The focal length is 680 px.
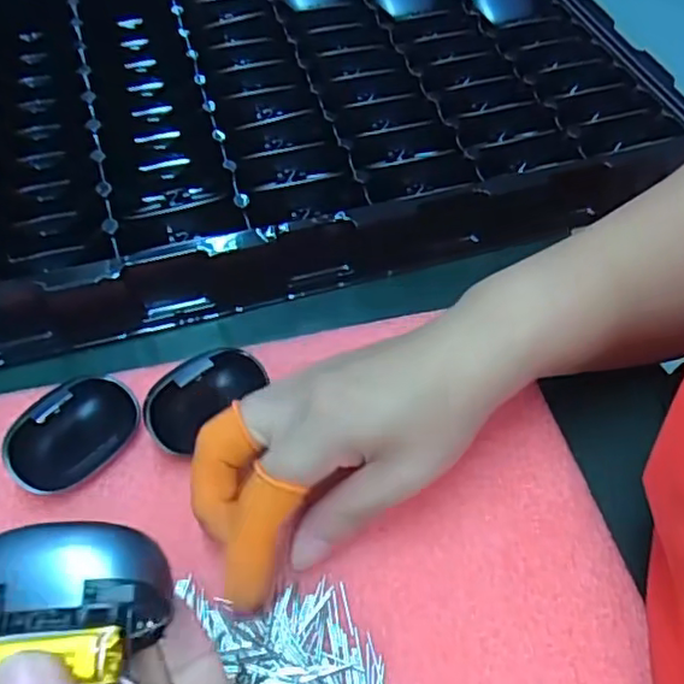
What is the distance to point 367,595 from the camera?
281 millimetres

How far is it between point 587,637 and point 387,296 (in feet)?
0.711

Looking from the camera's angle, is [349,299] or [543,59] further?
[543,59]

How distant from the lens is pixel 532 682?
0.259 metres

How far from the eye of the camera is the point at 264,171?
0.419 m

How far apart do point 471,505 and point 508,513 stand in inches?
0.67

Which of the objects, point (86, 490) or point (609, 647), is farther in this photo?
point (86, 490)

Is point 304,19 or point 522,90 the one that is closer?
point 522,90

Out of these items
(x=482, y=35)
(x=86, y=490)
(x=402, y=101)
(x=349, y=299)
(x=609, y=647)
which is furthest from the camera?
(x=482, y=35)

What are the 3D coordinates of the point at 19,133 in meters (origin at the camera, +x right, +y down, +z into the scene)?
(-0.210, -0.137, 0.465)

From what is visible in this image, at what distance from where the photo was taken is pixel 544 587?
282 millimetres

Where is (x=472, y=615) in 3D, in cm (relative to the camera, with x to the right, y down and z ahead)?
(5.4, 11.2, 27.5)

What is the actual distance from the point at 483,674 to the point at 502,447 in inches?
4.01

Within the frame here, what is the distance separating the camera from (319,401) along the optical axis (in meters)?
0.267

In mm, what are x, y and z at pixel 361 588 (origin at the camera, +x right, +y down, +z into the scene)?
(9, 102, 283)

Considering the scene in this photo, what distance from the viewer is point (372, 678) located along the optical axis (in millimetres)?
261

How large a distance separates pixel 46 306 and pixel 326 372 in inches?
6.82

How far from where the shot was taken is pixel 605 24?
0.492 metres

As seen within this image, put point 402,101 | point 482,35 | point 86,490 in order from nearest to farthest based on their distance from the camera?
1. point 86,490
2. point 402,101
3. point 482,35

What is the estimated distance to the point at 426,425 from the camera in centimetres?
26.9

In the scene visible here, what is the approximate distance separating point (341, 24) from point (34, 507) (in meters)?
0.382

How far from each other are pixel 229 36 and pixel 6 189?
0.189 metres

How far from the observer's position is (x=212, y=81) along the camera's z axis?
1.511 ft
